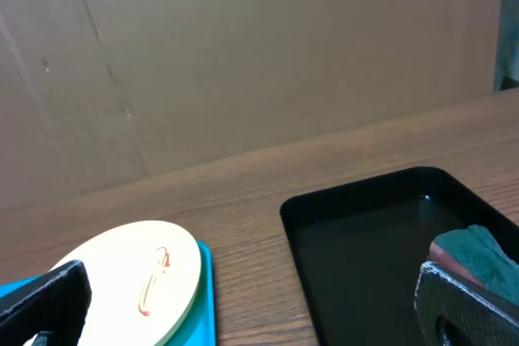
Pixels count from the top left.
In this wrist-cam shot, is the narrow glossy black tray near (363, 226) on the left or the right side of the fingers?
Right.
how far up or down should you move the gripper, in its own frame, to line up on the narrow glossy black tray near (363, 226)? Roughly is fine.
0.16 meters down.
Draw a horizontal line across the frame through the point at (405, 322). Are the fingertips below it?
No.
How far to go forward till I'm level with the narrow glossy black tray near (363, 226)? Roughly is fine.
0.24 meters.
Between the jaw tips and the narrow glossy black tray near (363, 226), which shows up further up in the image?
The narrow glossy black tray near (363, 226).
